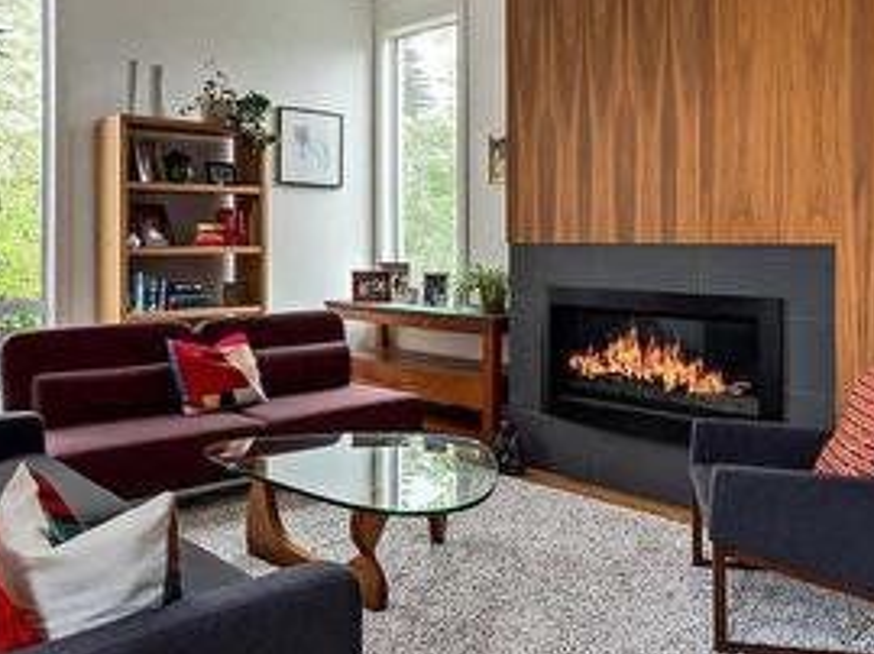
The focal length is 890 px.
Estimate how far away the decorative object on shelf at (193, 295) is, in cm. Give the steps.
Edges: (165, 295), (214, 295)
Actual size ≈ 27.9 cm
Size in the image = 214 - 165 = 49 px
Depth = focal length · actual size / size in the image = 890 · 27.9 / 49 = 506.8 cm
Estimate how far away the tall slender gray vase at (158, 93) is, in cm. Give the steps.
Edges: (157, 64), (157, 116)
Actual size ≈ 29.8 cm
Size in the image = 116 - 64 = 52 px
Depth = focal length · actual size / size in the image = 890 · 29.8 / 52 = 510.0 cm
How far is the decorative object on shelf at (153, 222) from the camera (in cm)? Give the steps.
Edges: (151, 202), (151, 247)
Actual size ≈ 24.9 cm
Size in the image = 247 - 202 = 45 px
Depth = focal length · actual size / size in the image = 890 · 24.9 / 45 = 492.5 cm
